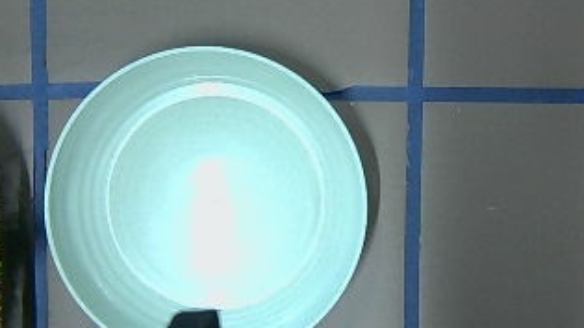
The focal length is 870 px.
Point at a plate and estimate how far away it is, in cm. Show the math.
Position in the image: (208, 186)
Edge pixels: (45, 204), (366, 204)
Size in the image = 366 - 45 = 321 px
Physical size ≈ 19.3 cm
Depth = focal length × physical size / size in the image = 870 × 19.3 / 321 = 52.3 cm
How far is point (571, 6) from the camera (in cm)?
54.7
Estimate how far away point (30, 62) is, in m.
0.542
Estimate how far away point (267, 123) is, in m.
0.542
